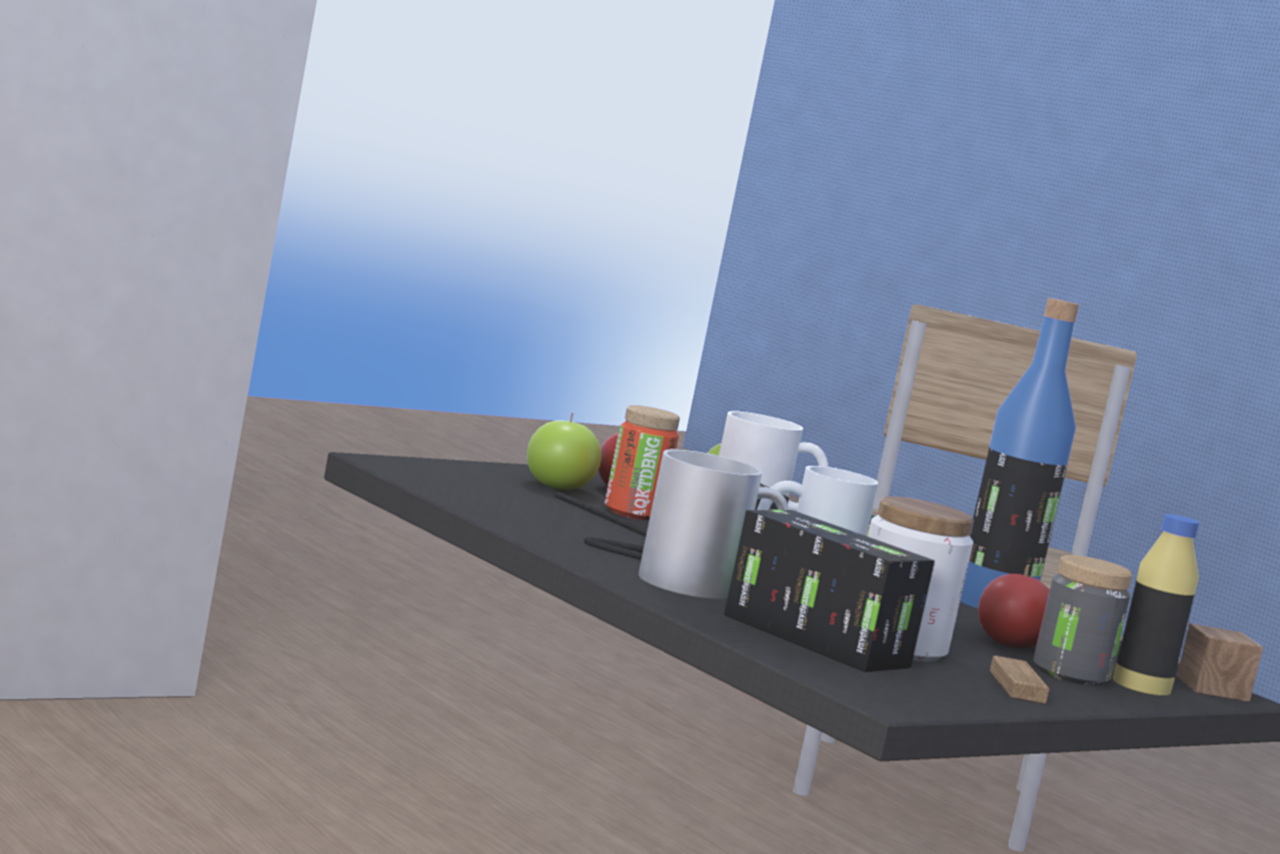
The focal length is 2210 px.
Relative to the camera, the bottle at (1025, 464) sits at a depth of 7 feet.
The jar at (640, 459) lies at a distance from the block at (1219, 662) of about 2 feet.
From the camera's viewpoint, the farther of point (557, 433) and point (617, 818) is point (617, 818).
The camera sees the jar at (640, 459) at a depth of 7 feet.
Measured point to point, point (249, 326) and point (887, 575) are 7 feet apart.
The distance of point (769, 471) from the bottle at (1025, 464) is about 1 foot.
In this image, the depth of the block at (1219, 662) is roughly 6 feet.
